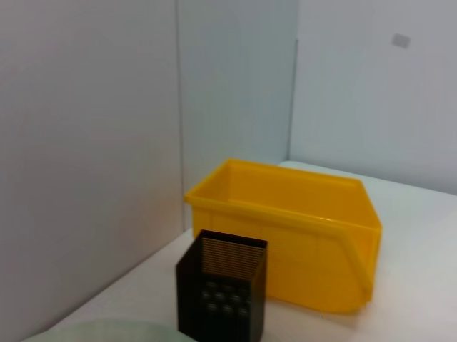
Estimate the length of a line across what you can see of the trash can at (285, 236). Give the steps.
Actual size ≈ 23.5 cm
Opposite edges: (192, 221), (378, 252)
Apparent size = √((378 − 192)² + (252 − 221)²) = 189 px
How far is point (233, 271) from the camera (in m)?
0.456
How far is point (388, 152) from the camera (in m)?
0.895
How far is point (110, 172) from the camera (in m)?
0.507
